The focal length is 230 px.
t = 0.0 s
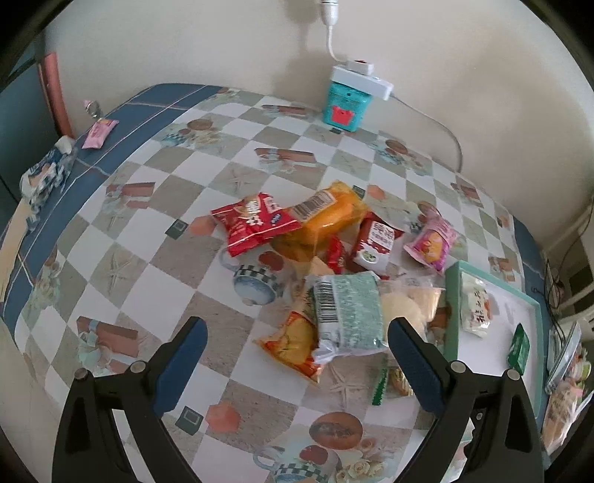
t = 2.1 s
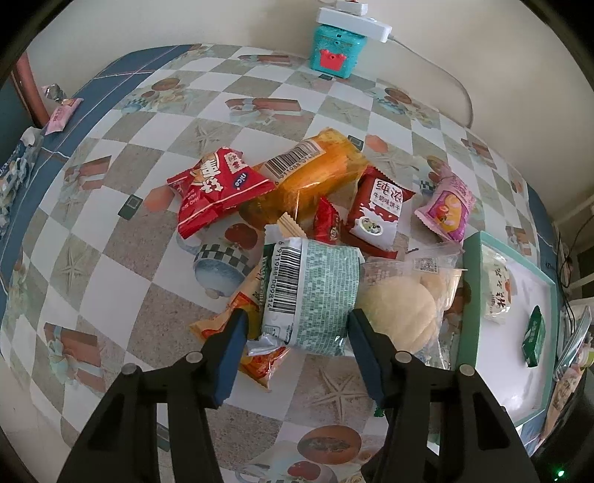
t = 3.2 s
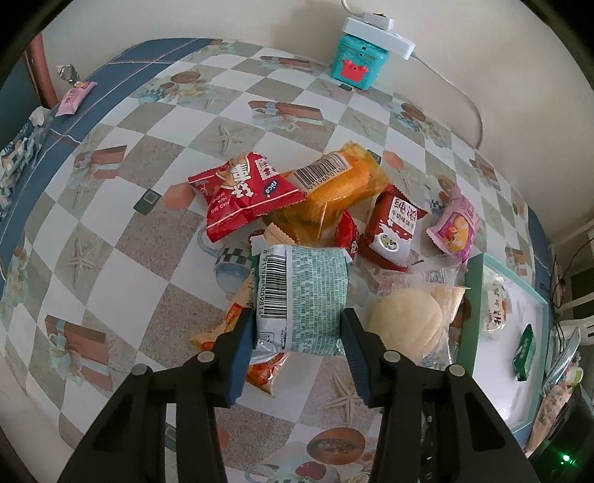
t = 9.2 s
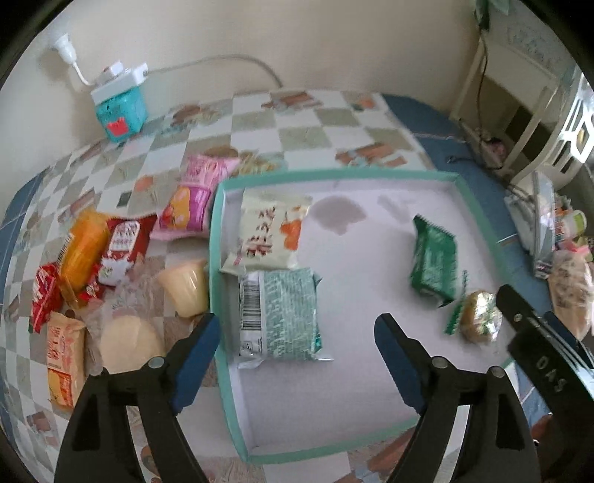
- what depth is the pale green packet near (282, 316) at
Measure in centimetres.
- 15 cm
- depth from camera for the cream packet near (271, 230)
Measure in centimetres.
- 19 cm
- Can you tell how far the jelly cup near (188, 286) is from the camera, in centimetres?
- 16 cm
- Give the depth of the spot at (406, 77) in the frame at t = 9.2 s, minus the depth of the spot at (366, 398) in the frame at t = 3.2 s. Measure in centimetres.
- 29 cm
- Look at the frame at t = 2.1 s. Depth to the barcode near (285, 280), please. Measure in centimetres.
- 11 cm
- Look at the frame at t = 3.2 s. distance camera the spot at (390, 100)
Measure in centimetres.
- 32 cm
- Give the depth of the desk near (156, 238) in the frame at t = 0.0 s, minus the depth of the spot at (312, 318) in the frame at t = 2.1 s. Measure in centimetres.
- 12 cm
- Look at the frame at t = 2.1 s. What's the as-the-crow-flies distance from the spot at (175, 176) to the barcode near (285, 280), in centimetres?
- 15 cm
